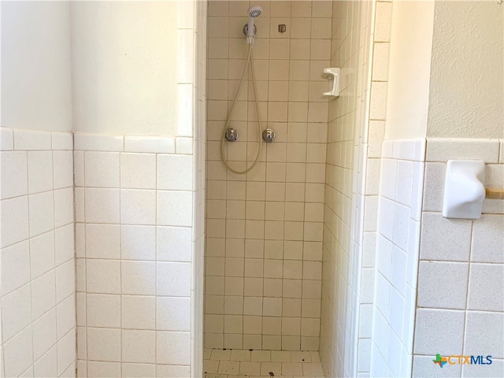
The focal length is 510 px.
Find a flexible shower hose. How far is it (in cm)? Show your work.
Location: (231, 114)
Edges: (236, 174), (252, 45)
Span in pixels = √((252 − 236)² + (174 − 45)²) = 130 px
Actual span ≈ 71.4 cm
Distance = focal length × actual span ÷ span in pixels = 510 × 71.4 ÷ 130 = 280.1 cm
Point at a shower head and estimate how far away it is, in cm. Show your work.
Location: (250, 25)
Edges: (248, 42), (255, 5)
Span in pixels = √((255 − 248)² + (42 − 5)²) = 38 px
Actual span ≈ 19.1 cm
Distance = focal length × actual span ÷ span in pixels = 510 × 19.1 ÷ 38 = 256.3 cm
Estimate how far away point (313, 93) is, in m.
2.82
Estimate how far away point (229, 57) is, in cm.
282.0
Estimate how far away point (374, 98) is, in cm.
189.3
